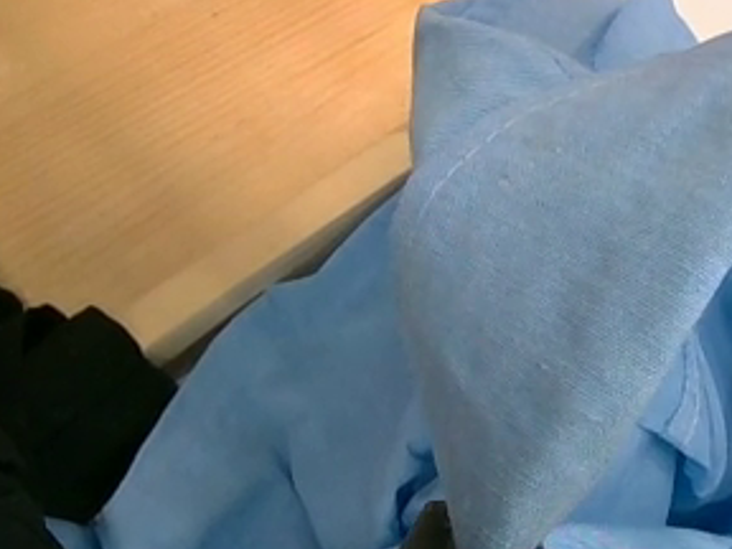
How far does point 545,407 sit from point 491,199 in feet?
0.088

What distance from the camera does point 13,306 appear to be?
1.267 feet

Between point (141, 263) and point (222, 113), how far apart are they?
0.246 ft

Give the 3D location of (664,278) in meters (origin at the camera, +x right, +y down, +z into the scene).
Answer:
(0.031, 0.000, 0.102)

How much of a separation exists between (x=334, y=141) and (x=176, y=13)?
8.9 centimetres

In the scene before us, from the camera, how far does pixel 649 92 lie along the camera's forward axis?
11.7 centimetres

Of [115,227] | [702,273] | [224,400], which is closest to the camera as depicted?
[702,273]

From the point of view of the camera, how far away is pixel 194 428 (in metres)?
0.367

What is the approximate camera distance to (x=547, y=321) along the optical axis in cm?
10.8

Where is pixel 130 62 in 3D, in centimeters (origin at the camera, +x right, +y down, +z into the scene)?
(-9.8, -8.8, 44.7)

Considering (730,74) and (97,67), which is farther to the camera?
(97,67)

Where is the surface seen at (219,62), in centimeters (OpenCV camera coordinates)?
(-6.1, -9.0, 44.9)

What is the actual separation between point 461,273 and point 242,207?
0.316 metres

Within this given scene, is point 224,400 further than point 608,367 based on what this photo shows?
Yes

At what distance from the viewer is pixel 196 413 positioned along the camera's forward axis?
36.9 cm

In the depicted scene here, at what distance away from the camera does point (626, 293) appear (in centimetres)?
10.4

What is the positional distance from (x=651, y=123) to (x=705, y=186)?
0.48 inches

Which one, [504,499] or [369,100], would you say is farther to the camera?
[369,100]

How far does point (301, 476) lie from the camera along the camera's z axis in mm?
378

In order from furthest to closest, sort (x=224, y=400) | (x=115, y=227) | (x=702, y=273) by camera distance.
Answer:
(x=115, y=227)
(x=224, y=400)
(x=702, y=273)

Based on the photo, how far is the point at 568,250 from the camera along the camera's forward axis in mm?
110

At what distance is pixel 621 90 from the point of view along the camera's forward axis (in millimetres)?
120

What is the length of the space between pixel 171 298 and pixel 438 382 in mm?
258
